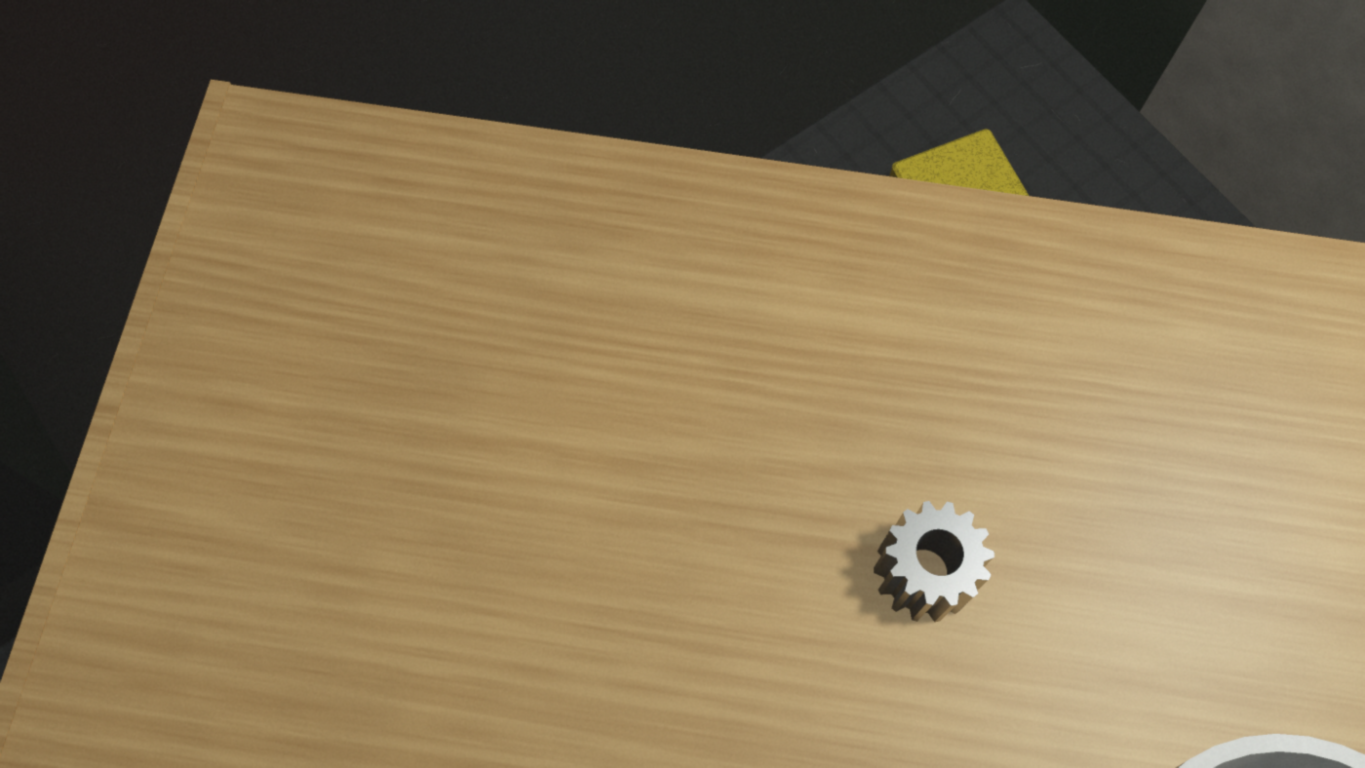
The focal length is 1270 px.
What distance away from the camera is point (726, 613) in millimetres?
334

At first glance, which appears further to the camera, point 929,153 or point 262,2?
point 262,2

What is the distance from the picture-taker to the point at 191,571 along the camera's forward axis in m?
0.337

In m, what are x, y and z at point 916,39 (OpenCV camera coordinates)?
(0.328, -0.481, 1.780)

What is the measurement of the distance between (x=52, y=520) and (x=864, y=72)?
3.842ft

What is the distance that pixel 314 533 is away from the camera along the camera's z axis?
341 mm

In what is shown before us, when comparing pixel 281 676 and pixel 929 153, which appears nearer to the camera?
pixel 281 676

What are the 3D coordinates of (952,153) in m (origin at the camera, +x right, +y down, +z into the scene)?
(0.175, -0.150, 0.827)

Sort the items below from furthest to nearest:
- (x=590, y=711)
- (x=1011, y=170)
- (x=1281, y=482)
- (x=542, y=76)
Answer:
(x=542, y=76), (x=1011, y=170), (x=1281, y=482), (x=590, y=711)

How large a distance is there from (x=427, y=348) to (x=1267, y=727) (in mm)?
244

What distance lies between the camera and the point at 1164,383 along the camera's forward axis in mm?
358

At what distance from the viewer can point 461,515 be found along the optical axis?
0.343 m

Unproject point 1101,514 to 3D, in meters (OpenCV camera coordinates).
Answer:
(0.113, 0.035, 0.344)

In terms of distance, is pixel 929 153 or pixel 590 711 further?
pixel 929 153

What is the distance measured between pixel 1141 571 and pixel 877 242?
0.386 ft

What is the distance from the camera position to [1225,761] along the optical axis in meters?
0.225

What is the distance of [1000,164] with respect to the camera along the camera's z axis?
824 millimetres

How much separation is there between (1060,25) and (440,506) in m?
1.654

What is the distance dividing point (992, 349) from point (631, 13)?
1.529 metres

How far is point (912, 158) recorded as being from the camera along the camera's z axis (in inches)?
32.49

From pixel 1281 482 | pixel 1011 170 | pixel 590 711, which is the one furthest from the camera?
pixel 1011 170

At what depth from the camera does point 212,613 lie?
0.333 meters

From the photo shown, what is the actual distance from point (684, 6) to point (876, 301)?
152.1cm
